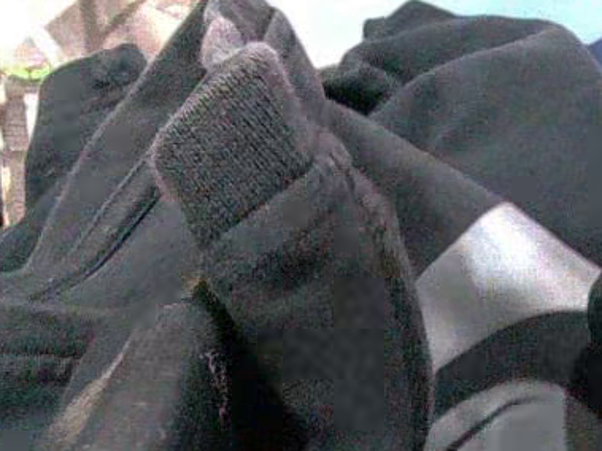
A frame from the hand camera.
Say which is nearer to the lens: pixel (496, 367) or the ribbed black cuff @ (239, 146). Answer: the ribbed black cuff @ (239, 146)
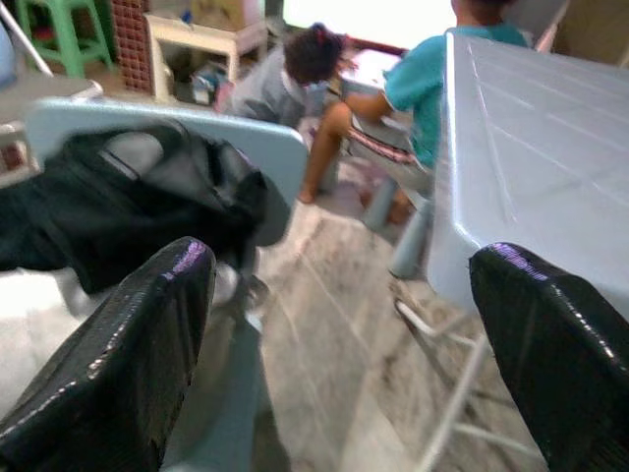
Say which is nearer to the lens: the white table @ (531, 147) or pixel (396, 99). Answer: the white table @ (531, 147)
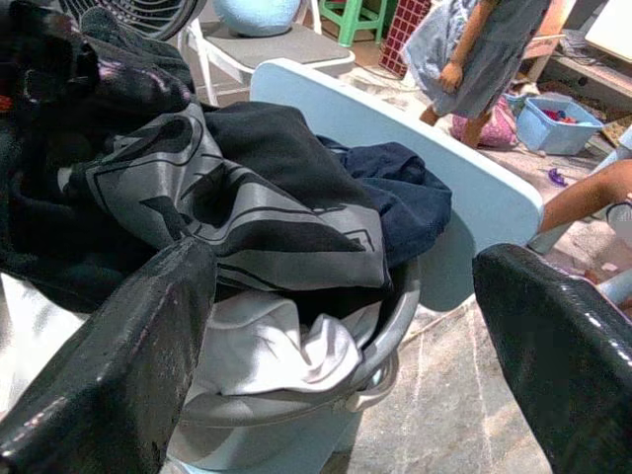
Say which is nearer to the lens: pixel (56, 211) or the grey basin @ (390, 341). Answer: pixel (56, 211)
